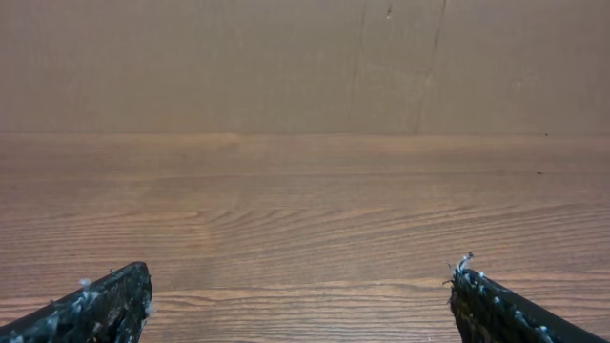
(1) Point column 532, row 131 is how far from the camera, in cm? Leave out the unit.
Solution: 67.7
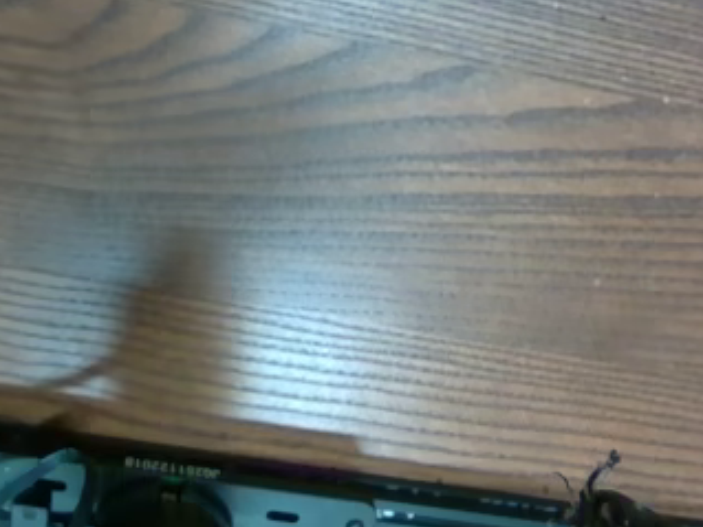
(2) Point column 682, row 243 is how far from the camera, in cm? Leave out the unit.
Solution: 34.7
